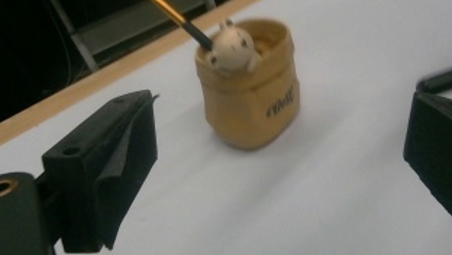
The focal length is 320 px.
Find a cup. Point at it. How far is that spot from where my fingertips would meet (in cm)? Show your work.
Where the fingertips would meet: pixel (278, 114), depth ≈ 11.4 cm
Cup: pixel (252, 99), depth ≈ 22.6 cm
Ahead = object depth - fingertip depth = 22.6 - 11.4 = 11.2 cm
Right of the fingertips ≈ -0.9 cm
Down from the fingertips ≈ -0.3 cm
Straight-line distance = √(ahead² + right² + down²) = √(11.2² + (-0.9)² + (-0.3)²) = 11.2 cm
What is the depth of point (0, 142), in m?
0.364
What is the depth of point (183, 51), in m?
0.422
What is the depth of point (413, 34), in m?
0.341
